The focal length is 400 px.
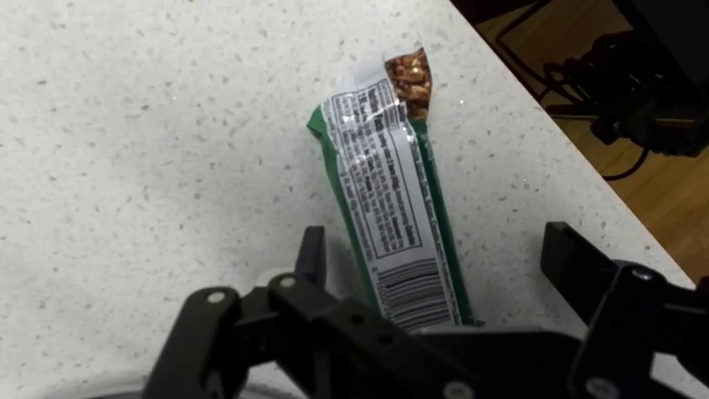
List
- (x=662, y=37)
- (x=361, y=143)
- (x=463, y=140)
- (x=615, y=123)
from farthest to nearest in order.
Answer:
1. (x=615, y=123)
2. (x=662, y=37)
3. (x=463, y=140)
4. (x=361, y=143)

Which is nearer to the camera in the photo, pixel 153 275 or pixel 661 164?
pixel 153 275

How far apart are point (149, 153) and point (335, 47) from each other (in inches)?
3.55

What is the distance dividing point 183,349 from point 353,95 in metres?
0.108

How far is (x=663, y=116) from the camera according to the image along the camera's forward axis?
28.0cm

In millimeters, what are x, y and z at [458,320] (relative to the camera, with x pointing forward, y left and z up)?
(177, -44, -55)

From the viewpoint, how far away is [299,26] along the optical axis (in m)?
0.160

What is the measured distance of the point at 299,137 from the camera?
172mm

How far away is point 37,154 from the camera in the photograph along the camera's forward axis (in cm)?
16.9

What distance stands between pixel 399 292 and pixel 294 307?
0.252 feet

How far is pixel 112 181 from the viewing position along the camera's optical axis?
17.3cm

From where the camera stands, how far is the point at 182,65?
16.2 cm

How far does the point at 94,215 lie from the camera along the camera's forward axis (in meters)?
0.177

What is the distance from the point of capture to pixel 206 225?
18.1 centimetres

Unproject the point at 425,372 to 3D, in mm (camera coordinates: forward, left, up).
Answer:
(73, -12, -32)

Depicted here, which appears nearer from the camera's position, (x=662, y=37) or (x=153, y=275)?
(x=153, y=275)

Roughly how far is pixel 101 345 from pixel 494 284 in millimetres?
192
